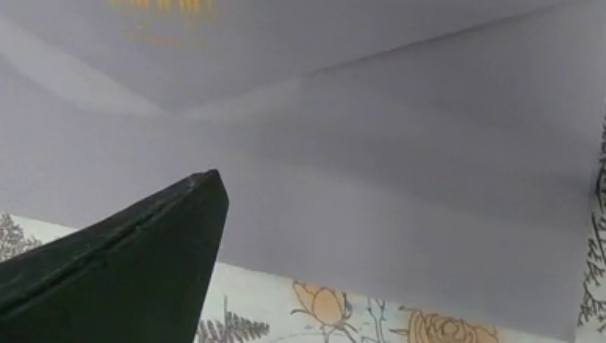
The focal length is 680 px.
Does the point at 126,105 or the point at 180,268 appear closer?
the point at 180,268

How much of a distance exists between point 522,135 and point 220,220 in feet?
0.230

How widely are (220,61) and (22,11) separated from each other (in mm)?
64

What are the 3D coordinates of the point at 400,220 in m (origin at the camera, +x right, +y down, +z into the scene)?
(0.026, 0.012, 0.175)

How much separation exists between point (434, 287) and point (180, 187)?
76 mm

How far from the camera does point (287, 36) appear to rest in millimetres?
165

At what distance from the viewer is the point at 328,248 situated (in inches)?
7.52

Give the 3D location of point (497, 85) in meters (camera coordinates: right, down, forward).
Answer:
(0.043, -0.019, 0.145)

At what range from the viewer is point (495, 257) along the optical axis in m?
0.166

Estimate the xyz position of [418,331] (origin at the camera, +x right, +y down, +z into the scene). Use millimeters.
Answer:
(33, 44, 190)

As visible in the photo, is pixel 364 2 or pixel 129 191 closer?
pixel 364 2

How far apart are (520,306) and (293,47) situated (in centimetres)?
8.7

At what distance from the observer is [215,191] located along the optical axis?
15.1cm

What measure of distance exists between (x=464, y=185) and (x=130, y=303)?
0.083 m

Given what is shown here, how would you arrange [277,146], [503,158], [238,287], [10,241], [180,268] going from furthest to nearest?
1. [10,241]
2. [238,287]
3. [277,146]
4. [503,158]
5. [180,268]

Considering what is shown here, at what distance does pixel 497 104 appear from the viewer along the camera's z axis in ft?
0.483

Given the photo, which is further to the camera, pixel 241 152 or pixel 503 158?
pixel 241 152

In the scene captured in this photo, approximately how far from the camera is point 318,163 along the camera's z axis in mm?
178

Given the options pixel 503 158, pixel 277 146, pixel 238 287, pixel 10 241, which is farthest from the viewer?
pixel 10 241

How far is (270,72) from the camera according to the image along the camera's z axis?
0.565ft

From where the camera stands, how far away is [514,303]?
0.170 m

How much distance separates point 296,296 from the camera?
8.09 inches

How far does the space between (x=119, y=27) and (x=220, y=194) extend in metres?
0.063
